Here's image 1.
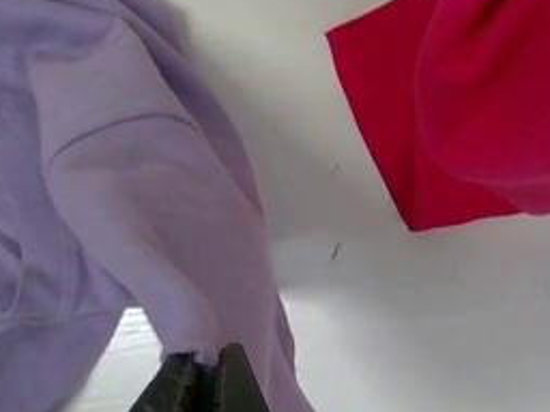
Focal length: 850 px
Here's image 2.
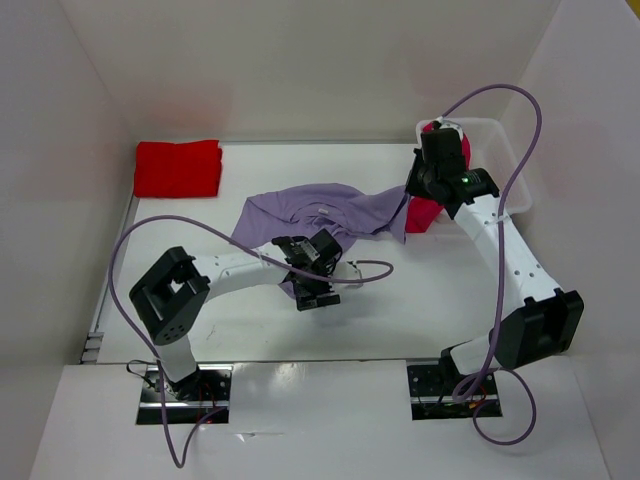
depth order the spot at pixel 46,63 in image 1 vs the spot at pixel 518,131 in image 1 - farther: The spot at pixel 46,63 in image 1
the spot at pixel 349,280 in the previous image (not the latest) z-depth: 38.1 cm
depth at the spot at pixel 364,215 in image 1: 38.1 cm
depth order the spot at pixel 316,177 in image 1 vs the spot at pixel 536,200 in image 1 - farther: The spot at pixel 316,177 in image 1
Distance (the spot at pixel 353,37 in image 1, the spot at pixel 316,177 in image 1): 6.4 cm
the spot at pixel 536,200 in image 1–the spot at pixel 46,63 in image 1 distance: 21.7 cm
